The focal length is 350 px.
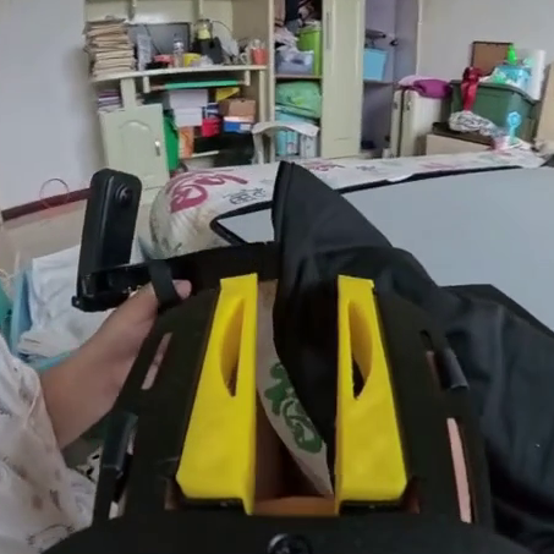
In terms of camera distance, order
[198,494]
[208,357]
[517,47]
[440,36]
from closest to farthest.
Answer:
[198,494]
[208,357]
[517,47]
[440,36]

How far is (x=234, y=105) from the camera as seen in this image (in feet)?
9.813

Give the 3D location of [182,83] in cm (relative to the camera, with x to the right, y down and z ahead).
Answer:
(-81.3, -164.1, 266.7)

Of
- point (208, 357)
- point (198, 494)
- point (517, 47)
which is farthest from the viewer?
point (517, 47)

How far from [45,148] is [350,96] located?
10.093 ft

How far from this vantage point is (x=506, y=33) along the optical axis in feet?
7.360

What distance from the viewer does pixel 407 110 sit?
2851mm

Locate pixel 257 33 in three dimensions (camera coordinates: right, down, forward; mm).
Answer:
(-207, -2260, 2803)

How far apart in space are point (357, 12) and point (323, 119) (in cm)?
123.0

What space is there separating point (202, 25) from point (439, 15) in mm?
2357

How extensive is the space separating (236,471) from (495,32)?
3770mm

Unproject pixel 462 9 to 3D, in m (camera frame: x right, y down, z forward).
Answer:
(1.750, -2.634, 2.502)

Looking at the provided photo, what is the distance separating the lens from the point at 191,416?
7.2cm

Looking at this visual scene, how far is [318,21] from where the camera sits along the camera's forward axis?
2.895 m

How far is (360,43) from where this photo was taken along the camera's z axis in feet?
10.137

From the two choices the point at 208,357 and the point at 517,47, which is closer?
the point at 208,357

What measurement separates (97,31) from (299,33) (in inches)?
74.50

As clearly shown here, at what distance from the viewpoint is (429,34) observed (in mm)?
2897

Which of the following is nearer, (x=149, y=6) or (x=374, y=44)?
(x=149, y=6)

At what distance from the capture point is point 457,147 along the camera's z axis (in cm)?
232.6

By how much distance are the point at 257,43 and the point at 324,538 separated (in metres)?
3.506

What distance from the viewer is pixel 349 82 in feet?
10.560

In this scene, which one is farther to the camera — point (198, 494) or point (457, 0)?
point (457, 0)
